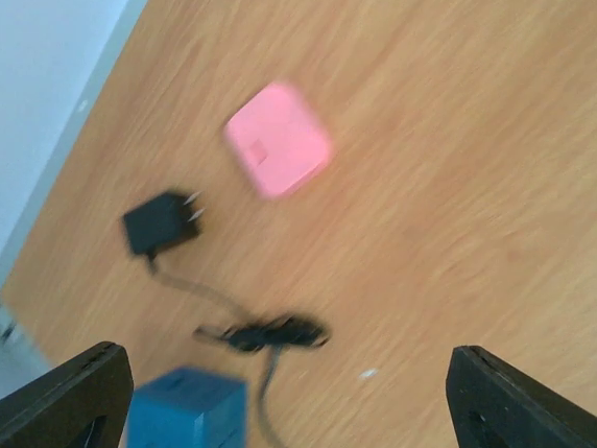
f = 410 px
### If the photo were rotated 90 degrees clockwise, would the pink outlet appear below or above the blue block at pixel [187, 418]?
below

### If x-coordinates increased from the right edge toward the left edge, would the pink outlet have a higher x-coordinate than the blue block at pixel [187, 418]?
no

### After applying np.flipud to the image, which would appear lower, the blue block at pixel [187, 418] or the pink outlet?
the pink outlet

